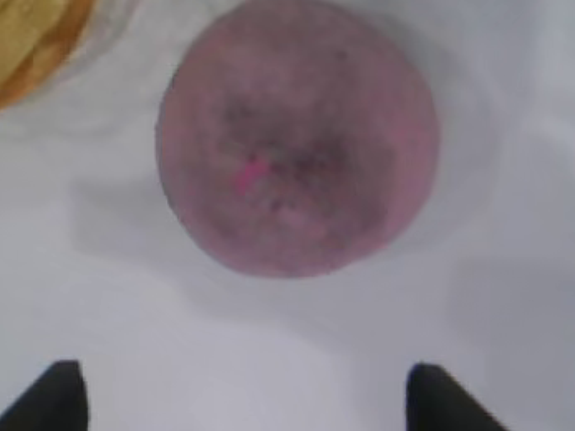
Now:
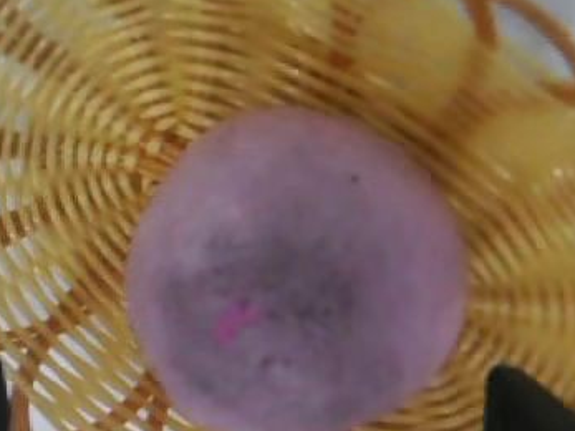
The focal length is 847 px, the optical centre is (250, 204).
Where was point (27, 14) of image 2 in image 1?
out of view
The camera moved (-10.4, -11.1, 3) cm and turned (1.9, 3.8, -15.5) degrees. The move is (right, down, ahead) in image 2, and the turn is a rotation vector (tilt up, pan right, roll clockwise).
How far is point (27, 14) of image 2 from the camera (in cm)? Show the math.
Match in image 1: out of view, so can't triangulate
Depth by eye: about 16.2 cm
